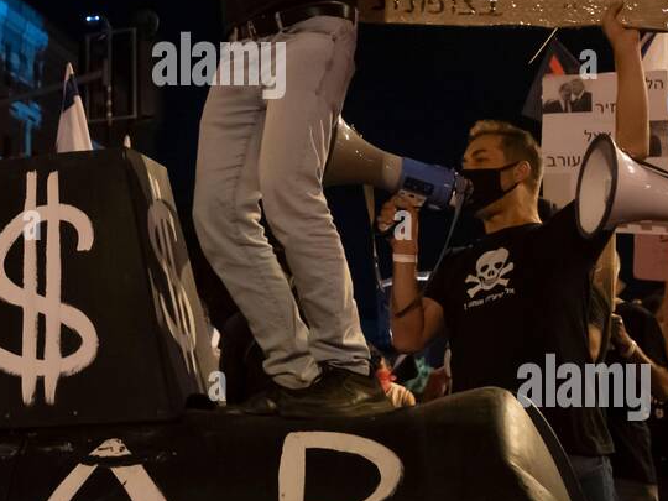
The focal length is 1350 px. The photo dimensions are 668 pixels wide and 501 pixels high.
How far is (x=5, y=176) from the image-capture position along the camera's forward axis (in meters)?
3.61

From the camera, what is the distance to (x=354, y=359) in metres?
3.66

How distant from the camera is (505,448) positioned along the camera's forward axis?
304cm

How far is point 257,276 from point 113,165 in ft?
1.84

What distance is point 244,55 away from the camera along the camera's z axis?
3921 mm

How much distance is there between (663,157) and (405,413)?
16.5ft

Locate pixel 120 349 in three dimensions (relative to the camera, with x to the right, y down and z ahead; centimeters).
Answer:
(-53, 25, 339)

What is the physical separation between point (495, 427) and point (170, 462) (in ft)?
2.40

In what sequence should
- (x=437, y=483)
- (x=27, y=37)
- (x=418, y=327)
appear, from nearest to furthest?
(x=437, y=483) → (x=418, y=327) → (x=27, y=37)

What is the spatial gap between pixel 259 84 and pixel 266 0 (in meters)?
0.24

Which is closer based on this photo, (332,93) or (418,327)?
(332,93)

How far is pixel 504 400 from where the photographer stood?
322 centimetres

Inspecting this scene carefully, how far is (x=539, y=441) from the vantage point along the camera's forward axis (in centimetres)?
327

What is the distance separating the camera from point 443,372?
8.95 m

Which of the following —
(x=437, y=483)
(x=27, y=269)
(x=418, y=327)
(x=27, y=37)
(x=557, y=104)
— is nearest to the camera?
(x=437, y=483)

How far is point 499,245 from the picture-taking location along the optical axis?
5173 millimetres

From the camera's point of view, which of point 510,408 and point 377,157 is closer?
point 510,408

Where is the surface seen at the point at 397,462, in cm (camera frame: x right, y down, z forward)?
(14, 46, 306)

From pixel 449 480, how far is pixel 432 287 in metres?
2.37

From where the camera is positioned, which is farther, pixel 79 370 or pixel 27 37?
pixel 27 37

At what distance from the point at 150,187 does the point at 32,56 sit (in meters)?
52.9

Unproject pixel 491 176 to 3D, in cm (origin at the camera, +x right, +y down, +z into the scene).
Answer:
(61, -29, 532)

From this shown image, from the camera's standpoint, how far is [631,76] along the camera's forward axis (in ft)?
17.1
